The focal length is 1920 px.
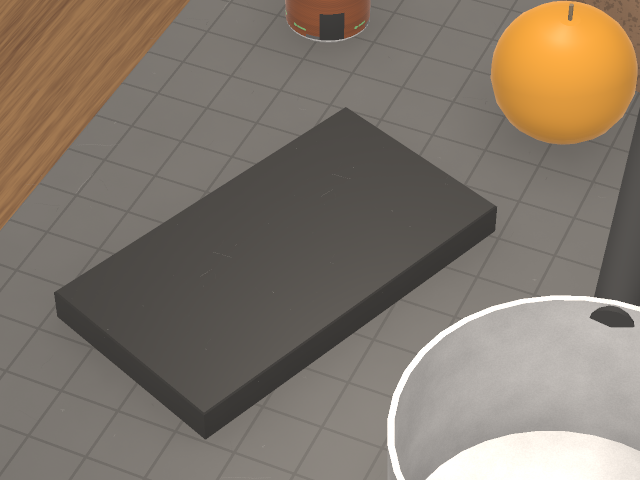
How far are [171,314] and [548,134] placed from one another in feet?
0.809

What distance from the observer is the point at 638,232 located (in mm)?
916

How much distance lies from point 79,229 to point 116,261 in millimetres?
56

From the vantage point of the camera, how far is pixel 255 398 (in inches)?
38.16

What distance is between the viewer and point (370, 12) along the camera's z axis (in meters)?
1.190

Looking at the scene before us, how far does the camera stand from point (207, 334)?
98.0 cm

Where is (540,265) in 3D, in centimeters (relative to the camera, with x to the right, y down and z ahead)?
(12.0, 1.4, 104.4)

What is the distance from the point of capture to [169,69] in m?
1.165

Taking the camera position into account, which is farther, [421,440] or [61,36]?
[61,36]

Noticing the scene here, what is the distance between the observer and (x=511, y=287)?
1032 mm

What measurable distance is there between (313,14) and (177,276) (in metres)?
0.231

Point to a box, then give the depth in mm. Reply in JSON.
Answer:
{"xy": [274, 269], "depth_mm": 1013}

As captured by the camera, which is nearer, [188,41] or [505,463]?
[505,463]

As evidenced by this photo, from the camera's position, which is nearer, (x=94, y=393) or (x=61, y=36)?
(x=94, y=393)

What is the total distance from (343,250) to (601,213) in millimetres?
155

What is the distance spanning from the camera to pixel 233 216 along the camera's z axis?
104.2cm

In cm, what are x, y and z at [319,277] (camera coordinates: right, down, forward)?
(0.0, 2.0, 100.9)

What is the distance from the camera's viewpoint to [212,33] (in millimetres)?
1190
